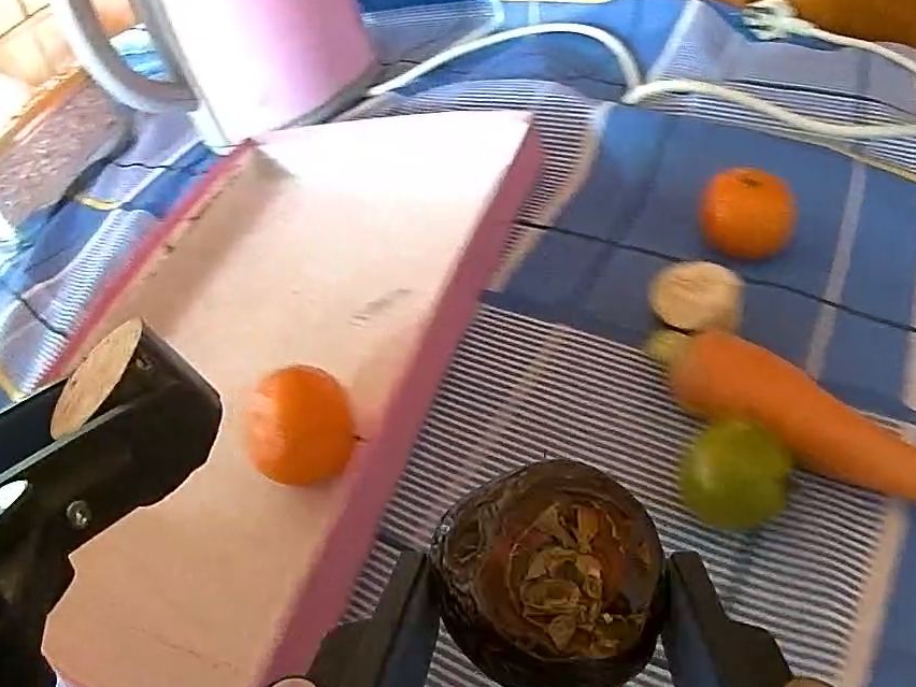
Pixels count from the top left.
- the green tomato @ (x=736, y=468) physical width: 31 millimetres
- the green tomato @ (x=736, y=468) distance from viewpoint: 177 millimetres
